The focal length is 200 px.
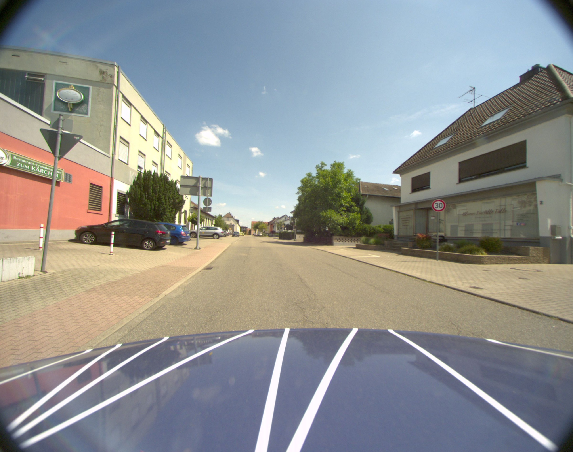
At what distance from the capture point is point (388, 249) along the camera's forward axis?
14770 millimetres

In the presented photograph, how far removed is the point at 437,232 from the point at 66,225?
23126 mm

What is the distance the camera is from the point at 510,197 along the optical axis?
10.7 m

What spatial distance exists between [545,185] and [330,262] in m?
10.4

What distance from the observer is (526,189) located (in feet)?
33.4

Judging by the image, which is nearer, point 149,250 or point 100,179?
point 149,250

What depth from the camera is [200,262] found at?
9407 mm

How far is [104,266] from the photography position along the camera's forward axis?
6.90m

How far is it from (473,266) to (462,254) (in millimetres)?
1086

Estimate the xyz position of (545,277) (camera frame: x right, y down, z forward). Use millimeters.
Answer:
(8417, 1607, 6556)

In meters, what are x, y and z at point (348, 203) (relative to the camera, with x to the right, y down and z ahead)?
(7.45, -2.96, 24.52)

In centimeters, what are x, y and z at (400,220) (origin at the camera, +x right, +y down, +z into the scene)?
(1037, -68, 1849)

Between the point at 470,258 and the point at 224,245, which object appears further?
the point at 224,245

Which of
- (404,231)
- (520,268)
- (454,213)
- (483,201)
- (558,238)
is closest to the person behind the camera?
(520,268)

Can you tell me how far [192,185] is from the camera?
43.1 feet

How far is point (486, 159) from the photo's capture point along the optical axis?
1245 cm

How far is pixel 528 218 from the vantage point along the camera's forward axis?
10.0 meters

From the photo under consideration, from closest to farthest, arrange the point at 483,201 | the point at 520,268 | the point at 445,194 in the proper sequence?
the point at 520,268 → the point at 483,201 → the point at 445,194

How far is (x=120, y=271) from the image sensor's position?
21.5ft

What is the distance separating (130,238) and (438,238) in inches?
756

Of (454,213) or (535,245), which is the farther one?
(454,213)

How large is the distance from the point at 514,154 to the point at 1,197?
23.6 meters

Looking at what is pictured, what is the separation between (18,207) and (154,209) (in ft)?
22.7
